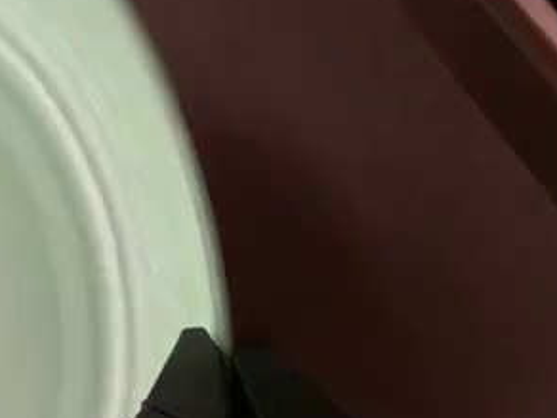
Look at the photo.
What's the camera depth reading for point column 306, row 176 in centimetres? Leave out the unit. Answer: 23.8
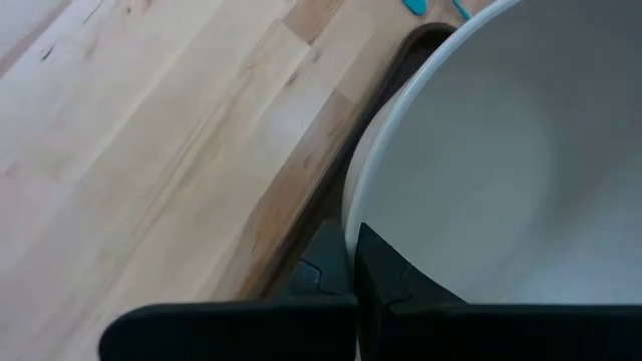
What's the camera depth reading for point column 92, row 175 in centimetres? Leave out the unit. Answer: 27.5
